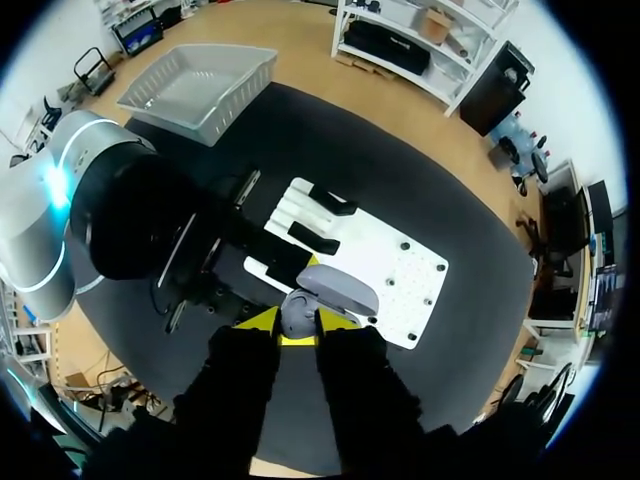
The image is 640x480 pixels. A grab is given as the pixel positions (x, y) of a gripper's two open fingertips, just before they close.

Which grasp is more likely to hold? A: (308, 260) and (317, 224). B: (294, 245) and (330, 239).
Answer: A

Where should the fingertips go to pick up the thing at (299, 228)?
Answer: [[305, 254], [318, 228]]

